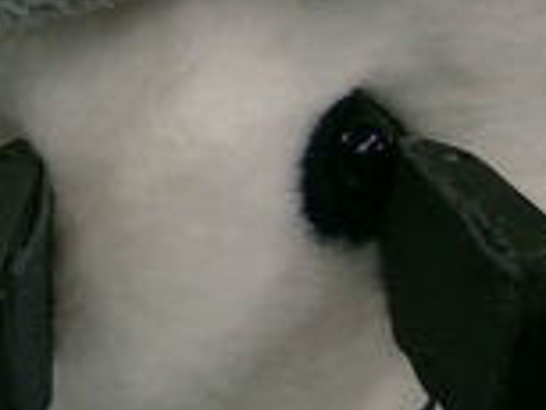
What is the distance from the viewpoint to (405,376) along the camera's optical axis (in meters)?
0.099

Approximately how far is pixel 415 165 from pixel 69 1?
0.041 meters

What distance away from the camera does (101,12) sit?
79 millimetres

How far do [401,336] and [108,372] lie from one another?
33mm

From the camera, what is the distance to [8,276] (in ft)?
0.214

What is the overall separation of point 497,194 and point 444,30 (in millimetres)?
20

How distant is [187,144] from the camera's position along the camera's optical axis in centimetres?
7.9

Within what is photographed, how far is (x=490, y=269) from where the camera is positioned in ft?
0.235

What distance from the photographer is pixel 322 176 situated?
0.087 meters

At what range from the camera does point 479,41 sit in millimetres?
89

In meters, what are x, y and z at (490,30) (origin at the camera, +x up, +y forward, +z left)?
(0.019, 0.089, -0.024)

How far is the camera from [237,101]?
0.080 m

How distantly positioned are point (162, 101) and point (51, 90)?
13mm

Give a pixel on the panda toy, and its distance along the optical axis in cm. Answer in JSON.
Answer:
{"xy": [223, 319], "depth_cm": 8.5}

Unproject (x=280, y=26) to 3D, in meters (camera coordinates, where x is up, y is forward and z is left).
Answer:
(0.019, 0.081, -0.001)
